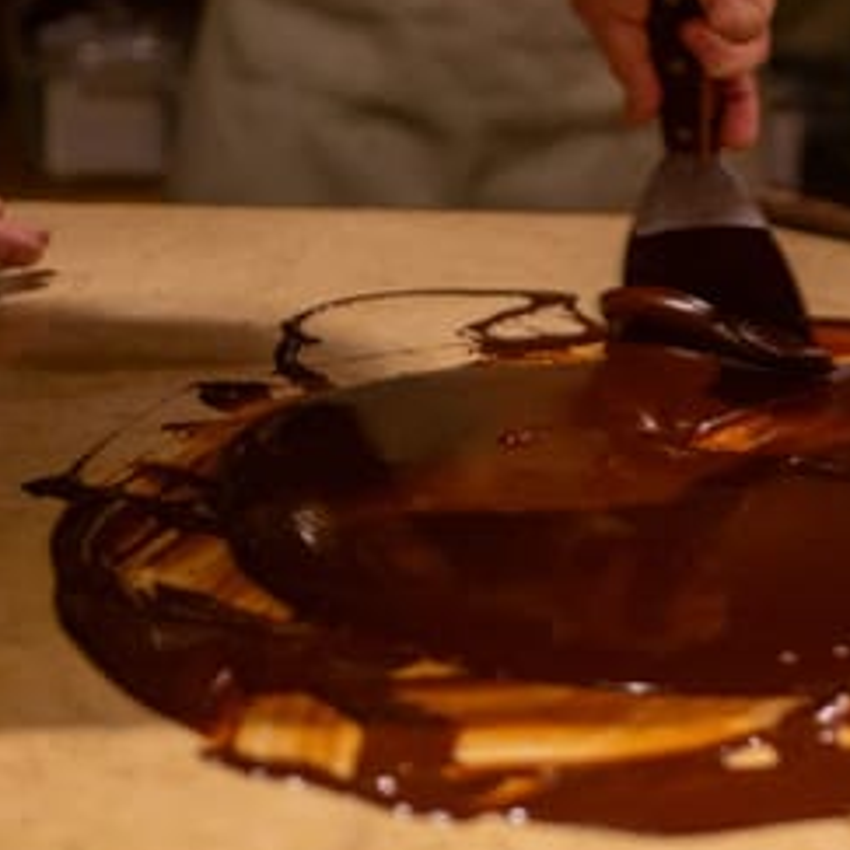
Tell me how far it is between the scraper at (704, 222) and the white apron at (400, 75).
0.59 metres.
Which is farther from the spot the photo was taken from, the scraper or the white apron at (400, 75)?
The white apron.
How far would I have to move to get from pixel (743, 631) to pixel (22, 785) in a straight line?
0.29 metres.
camera to pixel (603, 690) distance pls
1.25 metres.
What's the z-distance of pixel (22, 785) from the camera?
1.20 metres.
Quick one: depth of pixel (743, 631)?
1.28 metres.
0.5 metres — is pixel (330, 610) closer than that to the camera? Yes or no?
No.
Length of the straight line joining pixel (603, 690) and pixel (330, 610)?
0.13 metres.
